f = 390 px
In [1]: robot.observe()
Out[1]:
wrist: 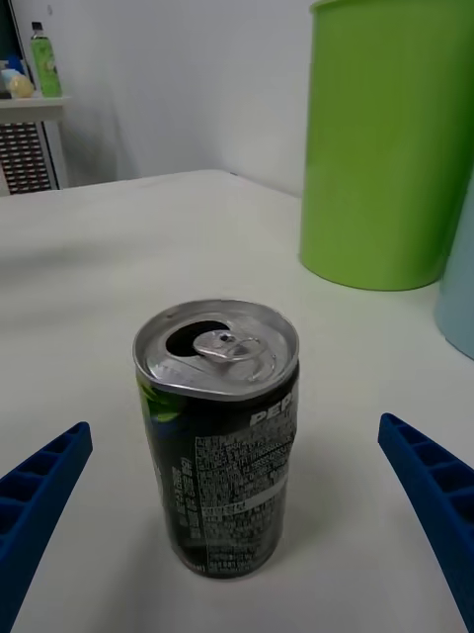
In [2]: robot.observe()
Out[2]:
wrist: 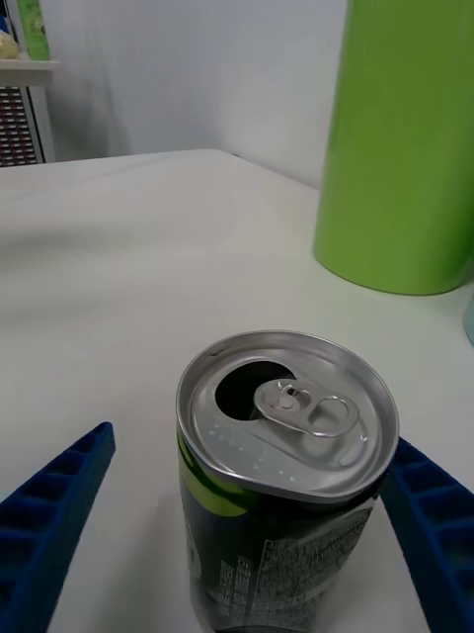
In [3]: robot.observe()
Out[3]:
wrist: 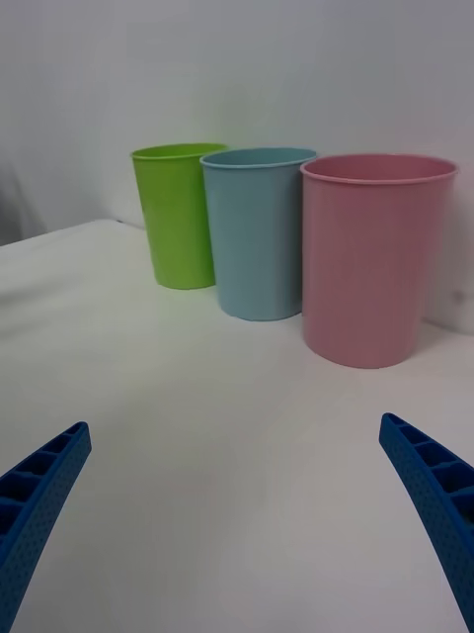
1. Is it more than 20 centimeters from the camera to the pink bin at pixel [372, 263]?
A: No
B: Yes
B
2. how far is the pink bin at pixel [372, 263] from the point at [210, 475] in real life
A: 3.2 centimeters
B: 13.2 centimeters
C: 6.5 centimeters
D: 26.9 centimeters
D
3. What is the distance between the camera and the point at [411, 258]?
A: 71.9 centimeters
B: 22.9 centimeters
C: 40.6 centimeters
C
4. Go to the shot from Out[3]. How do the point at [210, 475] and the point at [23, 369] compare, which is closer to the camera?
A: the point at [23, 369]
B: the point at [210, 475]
B
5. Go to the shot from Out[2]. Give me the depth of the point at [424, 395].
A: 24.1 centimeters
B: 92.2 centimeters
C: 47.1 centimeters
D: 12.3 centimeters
A
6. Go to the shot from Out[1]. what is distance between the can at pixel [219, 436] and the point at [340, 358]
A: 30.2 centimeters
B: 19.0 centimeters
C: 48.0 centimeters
B
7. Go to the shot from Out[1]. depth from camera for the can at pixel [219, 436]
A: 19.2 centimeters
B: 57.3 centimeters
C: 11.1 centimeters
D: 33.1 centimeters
C
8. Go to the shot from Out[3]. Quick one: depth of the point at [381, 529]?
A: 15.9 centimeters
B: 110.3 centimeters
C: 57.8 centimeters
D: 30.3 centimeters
D
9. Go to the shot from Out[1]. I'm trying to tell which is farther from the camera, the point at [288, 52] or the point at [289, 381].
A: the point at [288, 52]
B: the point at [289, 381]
A
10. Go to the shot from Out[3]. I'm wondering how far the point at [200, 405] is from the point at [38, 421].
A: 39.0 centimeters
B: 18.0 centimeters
B
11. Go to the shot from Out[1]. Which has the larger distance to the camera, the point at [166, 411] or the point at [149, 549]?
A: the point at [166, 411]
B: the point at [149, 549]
B
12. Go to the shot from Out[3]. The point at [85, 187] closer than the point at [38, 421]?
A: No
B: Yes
A
